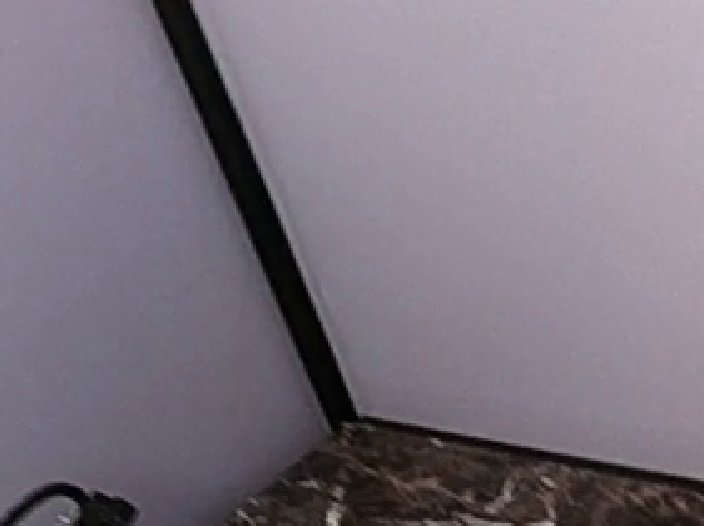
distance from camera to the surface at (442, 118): 30.6 in
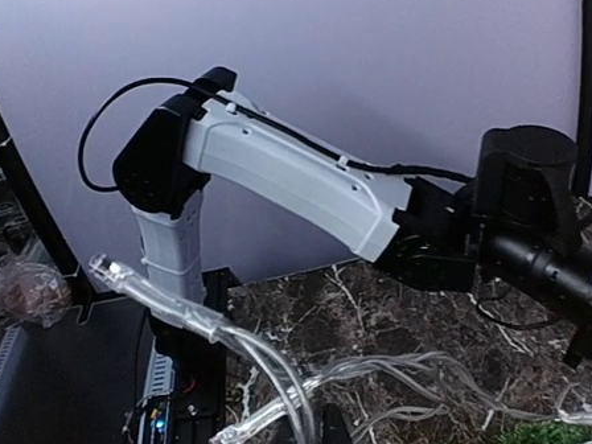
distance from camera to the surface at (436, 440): 19.2 in
